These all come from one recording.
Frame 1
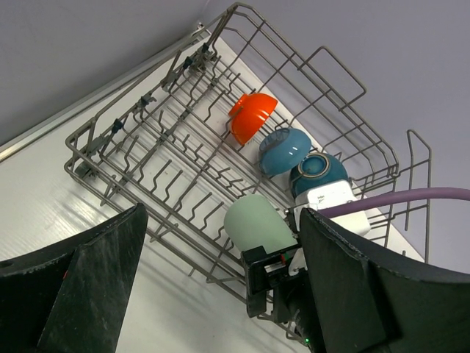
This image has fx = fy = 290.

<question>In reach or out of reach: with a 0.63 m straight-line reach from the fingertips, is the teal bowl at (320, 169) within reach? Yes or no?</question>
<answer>Yes.</answer>
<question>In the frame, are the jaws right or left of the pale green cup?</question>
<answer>Left.</answer>
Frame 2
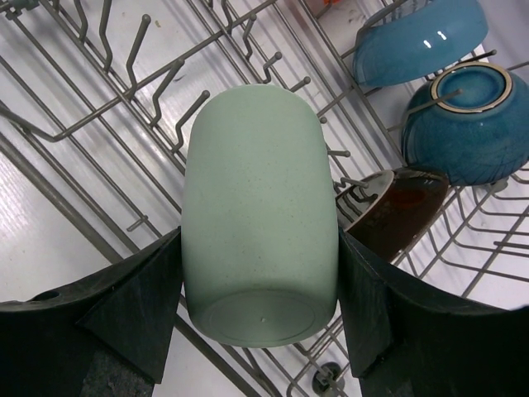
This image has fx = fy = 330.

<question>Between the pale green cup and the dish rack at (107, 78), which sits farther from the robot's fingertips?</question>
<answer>The dish rack.</answer>
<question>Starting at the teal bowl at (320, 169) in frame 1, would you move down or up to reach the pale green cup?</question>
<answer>Down.</answer>
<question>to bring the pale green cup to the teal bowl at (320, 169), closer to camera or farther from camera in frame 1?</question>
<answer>Farther.</answer>
